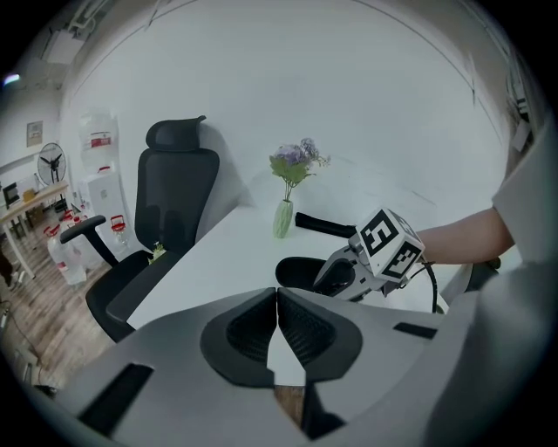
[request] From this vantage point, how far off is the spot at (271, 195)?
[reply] about 0.615 metres
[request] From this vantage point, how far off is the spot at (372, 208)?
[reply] about 0.581 metres
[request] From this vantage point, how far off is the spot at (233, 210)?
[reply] about 0.572 metres
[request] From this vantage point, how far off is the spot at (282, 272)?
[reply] about 0.281 metres
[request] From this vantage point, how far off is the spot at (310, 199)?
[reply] about 0.604 metres
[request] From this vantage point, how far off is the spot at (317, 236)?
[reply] about 0.524 metres
